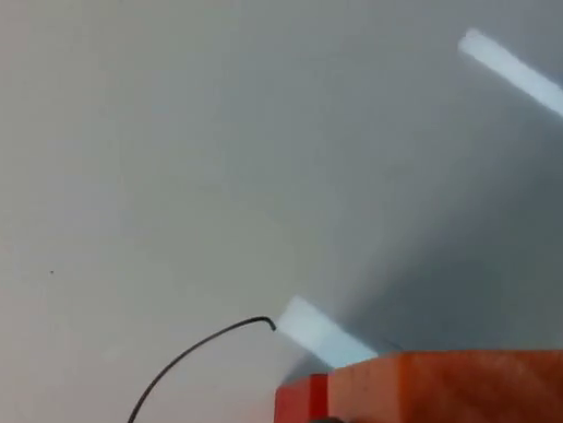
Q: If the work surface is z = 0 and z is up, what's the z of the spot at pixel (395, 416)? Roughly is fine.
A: 12 cm
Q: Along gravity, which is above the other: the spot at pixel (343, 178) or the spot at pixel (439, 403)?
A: The spot at pixel (439, 403)
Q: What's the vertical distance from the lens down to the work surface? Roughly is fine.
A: 22 cm
